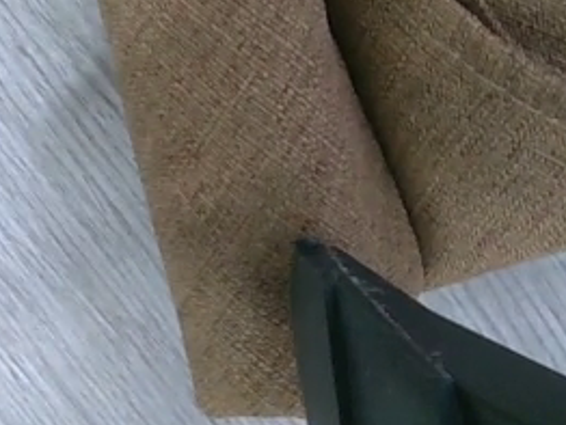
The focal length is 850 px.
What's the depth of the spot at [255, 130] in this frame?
The depth is 14.6 cm.
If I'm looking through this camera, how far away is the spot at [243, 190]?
Around 15.0 cm.
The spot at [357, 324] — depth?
12.1 cm or so.
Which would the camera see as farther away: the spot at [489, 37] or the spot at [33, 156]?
The spot at [33, 156], by depth.
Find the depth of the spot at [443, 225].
It's roughly 17.5 cm from the lens.
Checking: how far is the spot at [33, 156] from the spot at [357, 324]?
approx 9.7 cm
